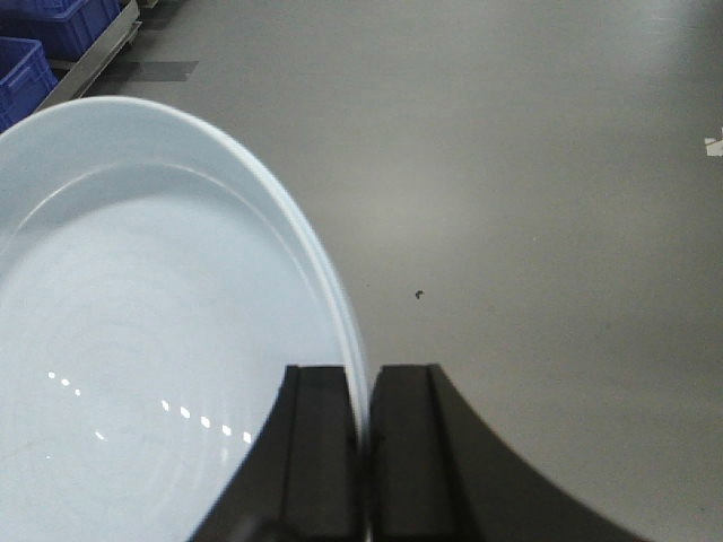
Q: Depth estimate for the pale blue plate located at (x=148, y=316), please.
A: Approx. 0.5 ft.
Q: depth from camera for the point at (x=116, y=269)
A: Approx. 0.5 ft.
Q: Estimate the distance that separates the point at (x=714, y=254) and the pale blue plate located at (x=148, y=316).
A: Approx. 4.9 ft.
Q: What depth would a depth sensor at the camera report for the point at (x=665, y=287)?
A: Approx. 4.3 ft.
Q: Between the point at (x=116, y=269) and the point at (x=367, y=472), how far is it?
A: Approx. 0.4 ft.
